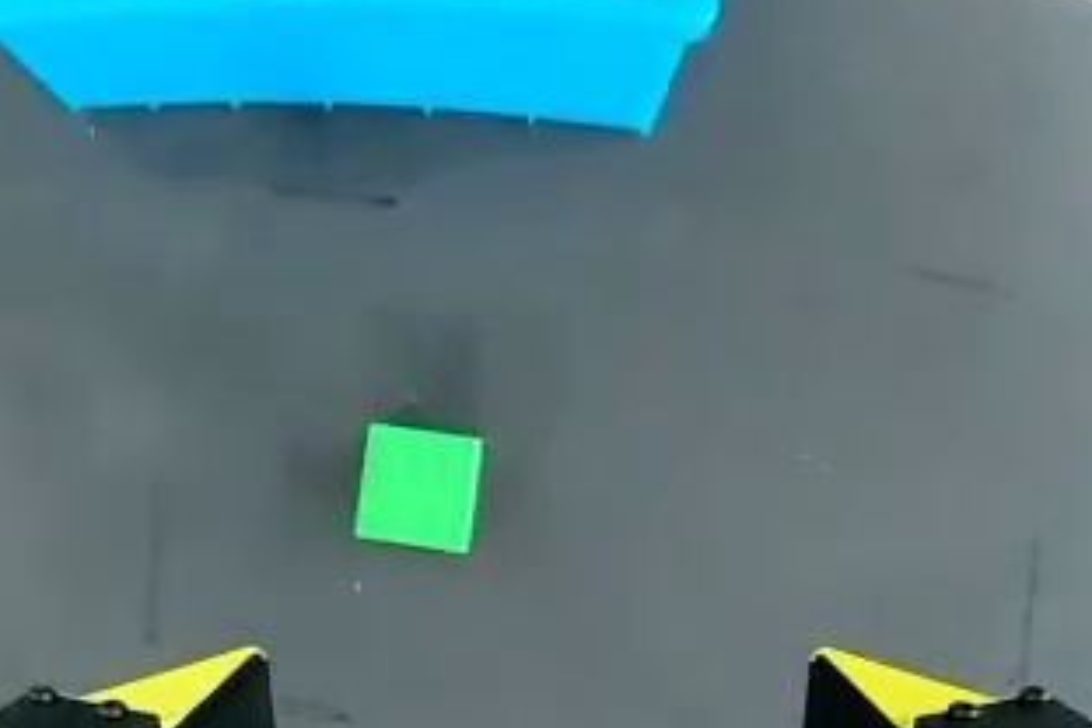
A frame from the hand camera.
Estimate the green cube's real width, not how big it looks in the image. Reply in plain English.
1.2 inches or so.

what depth is the green cube at
Reply in plain English.
Close to 7.2 inches.

